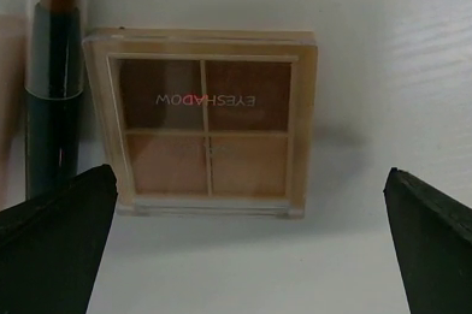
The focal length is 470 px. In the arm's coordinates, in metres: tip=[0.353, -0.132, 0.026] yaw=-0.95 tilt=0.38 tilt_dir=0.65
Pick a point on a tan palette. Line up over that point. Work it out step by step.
Tan palette: at (206, 111)
Where the gripper would land: (251, 154)
Gap right in the image ≈ -0.014 m
Gap up in the image ≈ 0.017 m
Image right, in the arm's axes = (cos(yaw), sin(yaw)) = (cos(-0.95), sin(-0.95)) = (0.582, -0.813)
Image up, in the arm's axes = (-sin(yaw), cos(yaw)) = (0.813, 0.582)
Move = gap right · image right + gap up · image up = -0.014 · (0.582, -0.813) + 0.017 · (0.813, 0.582) = (0.006, 0.021) m
Target = tip + move = (0.353, -0.132) + (0.006, 0.021) = (0.359, -0.111) m
Distance to move = √(0.006² + 0.021²) = 0.022 m
Lined up to begin with (within 0.02 m)? 0.022 ≥ 0.02, so no
